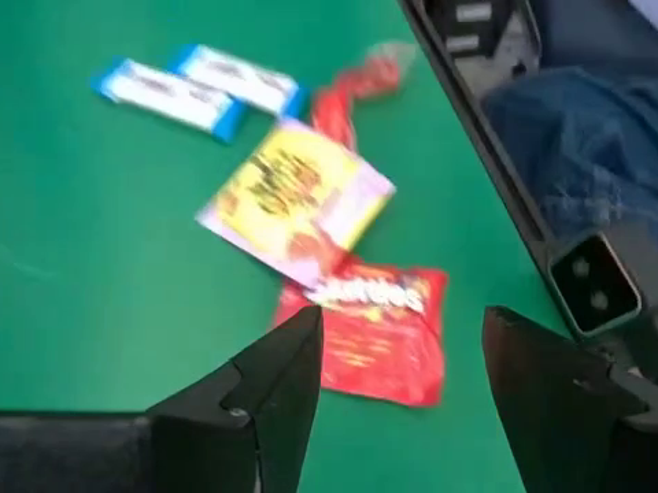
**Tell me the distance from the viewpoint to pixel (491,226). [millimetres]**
Roughly 259 mm from the viewpoint.

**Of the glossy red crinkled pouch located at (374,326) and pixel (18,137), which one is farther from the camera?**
Pixel (18,137) is further.

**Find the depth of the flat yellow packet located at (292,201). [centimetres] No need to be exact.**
Its depth is about 24 cm.

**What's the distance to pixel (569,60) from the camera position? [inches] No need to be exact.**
Roughly 33 in.

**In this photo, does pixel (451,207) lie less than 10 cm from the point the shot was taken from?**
no

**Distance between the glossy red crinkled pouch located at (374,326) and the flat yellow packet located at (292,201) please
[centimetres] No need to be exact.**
That's roughly 8 cm.

